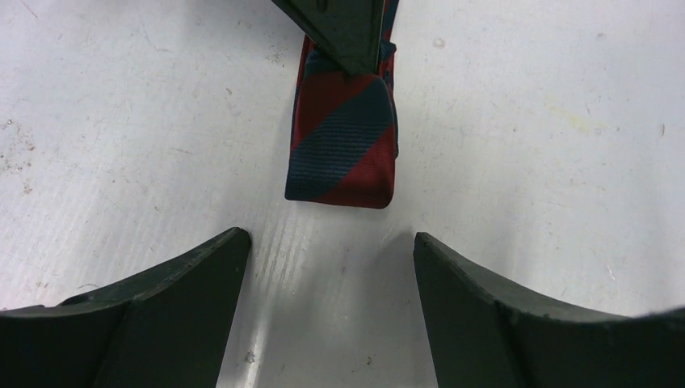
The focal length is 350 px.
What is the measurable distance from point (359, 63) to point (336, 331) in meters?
0.114

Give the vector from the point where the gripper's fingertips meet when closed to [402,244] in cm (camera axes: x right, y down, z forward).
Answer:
(3.3, 0.4, 0.7)

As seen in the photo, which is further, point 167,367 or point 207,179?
point 207,179

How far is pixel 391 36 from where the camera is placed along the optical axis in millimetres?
177

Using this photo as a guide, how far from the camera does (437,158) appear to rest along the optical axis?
0.165 m

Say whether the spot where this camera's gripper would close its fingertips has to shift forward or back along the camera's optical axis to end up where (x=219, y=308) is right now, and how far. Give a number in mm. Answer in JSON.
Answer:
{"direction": "back", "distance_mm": 31}

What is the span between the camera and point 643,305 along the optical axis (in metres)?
0.156

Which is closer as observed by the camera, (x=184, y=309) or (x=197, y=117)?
(x=184, y=309)

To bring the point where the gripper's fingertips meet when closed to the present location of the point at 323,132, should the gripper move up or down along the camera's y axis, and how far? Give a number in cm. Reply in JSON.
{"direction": "up", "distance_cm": 4.2}

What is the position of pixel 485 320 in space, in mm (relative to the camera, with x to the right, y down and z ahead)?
(31, 26, 74)

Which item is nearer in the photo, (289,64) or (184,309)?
(184,309)

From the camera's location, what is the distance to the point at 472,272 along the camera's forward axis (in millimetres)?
96

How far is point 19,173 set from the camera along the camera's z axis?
15.6 cm

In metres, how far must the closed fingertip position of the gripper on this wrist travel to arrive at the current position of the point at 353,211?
0.018

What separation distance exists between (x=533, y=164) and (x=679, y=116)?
0.083m

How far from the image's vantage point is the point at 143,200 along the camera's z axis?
0.155 meters

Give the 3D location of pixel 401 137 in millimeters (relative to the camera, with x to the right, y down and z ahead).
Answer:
(29, -29, 167)

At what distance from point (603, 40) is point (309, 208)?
17.7 cm

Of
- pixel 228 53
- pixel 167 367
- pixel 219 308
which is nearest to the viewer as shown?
pixel 167 367

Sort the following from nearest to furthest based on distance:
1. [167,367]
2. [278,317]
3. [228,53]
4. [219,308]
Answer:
[167,367], [219,308], [278,317], [228,53]

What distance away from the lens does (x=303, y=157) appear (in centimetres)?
13.4

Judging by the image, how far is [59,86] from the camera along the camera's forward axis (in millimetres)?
165

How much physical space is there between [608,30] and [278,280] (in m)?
0.212

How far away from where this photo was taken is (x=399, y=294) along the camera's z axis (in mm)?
152

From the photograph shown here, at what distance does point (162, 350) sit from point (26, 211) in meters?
0.124

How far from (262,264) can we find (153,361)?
0.075 m

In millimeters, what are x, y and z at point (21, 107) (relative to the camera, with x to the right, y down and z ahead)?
(-150, -43, 162)
